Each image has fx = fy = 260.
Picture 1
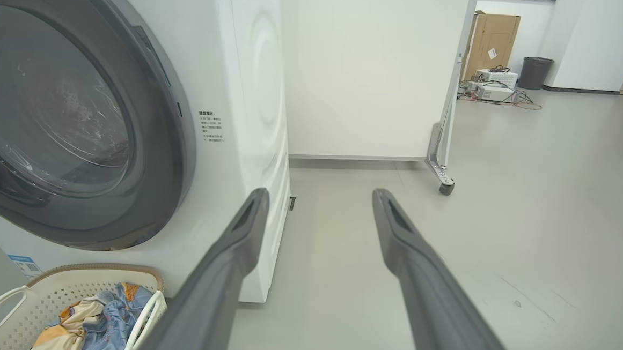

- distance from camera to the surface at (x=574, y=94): 96.3in
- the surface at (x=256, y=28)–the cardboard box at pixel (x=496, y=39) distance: 117.5in
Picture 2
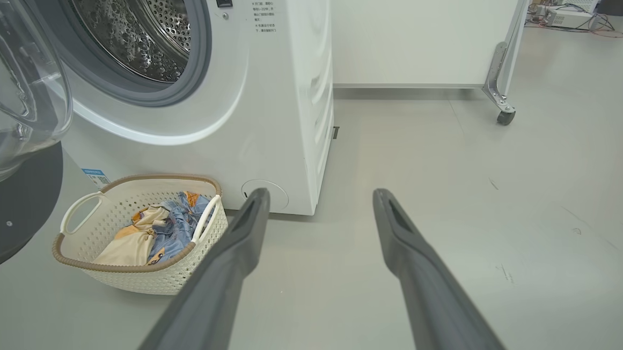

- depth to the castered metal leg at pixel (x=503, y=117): 35.7in
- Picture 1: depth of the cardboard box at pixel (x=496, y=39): 100.8in
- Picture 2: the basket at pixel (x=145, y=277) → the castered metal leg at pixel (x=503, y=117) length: 43.8in
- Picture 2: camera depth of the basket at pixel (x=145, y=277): 17.3in
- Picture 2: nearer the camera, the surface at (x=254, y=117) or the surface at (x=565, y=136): the surface at (x=254, y=117)
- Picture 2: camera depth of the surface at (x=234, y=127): 19.2in
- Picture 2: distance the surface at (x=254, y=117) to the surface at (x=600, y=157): 38.9in
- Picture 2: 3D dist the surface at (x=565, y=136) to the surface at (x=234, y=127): 40.5in
